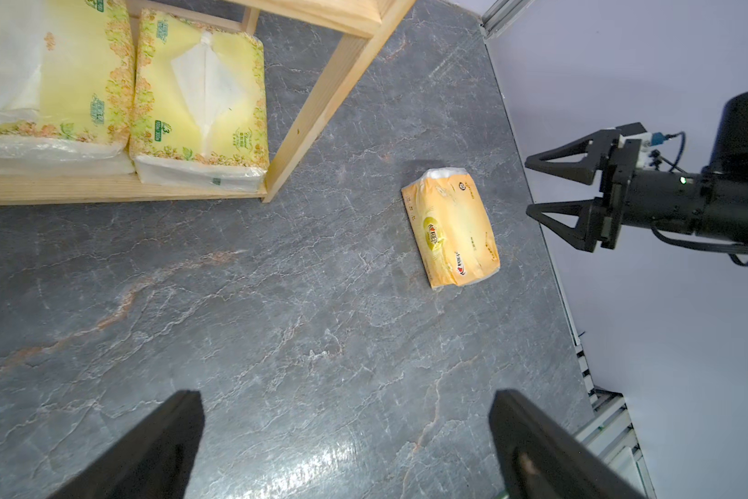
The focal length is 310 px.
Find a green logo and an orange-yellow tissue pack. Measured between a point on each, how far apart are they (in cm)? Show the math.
Green logo: at (97, 107), depth ≈ 21.0 cm
Orange-yellow tissue pack: at (451, 225), depth ≈ 36.4 cm
Difference in the image plane ≈ 30.6 cm
Depth difference = 36.4 - 21.0 = 15.4 cm
Distance = √(difference in the image plane² + depth difference²) = √(30.6² + 15.4²) = 34.3 cm
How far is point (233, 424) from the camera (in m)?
0.26
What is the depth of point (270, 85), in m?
0.35
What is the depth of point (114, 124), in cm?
21.3
